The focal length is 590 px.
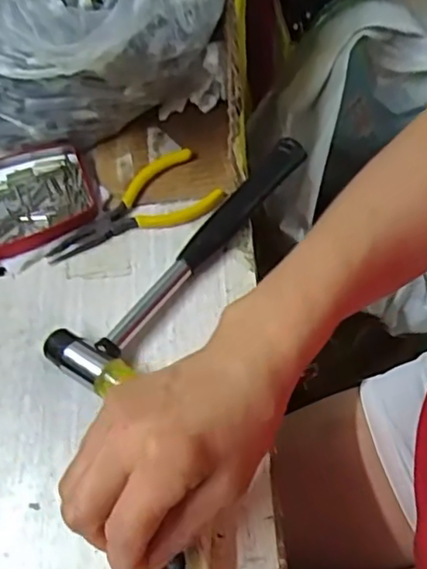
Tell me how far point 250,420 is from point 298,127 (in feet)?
1.305

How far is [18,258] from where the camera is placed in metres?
0.433

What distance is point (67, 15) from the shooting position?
15.43 inches

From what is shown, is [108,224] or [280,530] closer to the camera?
[280,530]

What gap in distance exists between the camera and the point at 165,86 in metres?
0.462

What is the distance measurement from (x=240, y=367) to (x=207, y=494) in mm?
55

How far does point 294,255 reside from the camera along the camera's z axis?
302mm

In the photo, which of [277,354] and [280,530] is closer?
[277,354]

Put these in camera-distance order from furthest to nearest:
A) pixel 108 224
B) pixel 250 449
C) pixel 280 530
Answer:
pixel 108 224
pixel 280 530
pixel 250 449

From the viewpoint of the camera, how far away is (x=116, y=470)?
0.228m

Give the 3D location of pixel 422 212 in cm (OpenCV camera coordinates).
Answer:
(10.9, -3.5, 31.2)

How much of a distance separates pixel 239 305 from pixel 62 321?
0.525 feet

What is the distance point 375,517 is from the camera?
1.434 feet

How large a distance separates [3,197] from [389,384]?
0.327 meters

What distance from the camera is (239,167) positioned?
1.492 feet

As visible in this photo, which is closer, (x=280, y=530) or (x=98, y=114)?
(x=280, y=530)

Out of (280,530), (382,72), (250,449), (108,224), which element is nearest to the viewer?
(250,449)

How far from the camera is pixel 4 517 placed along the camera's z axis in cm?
32.5

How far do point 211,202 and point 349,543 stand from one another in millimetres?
281

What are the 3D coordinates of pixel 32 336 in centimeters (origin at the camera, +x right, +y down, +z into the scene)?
(-11.7, 3.7, 39.7)

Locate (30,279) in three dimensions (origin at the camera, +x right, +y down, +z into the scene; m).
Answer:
(-0.124, 0.001, 0.428)

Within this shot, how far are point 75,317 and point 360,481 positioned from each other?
9.95 inches

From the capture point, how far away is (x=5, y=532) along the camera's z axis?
12.59 inches
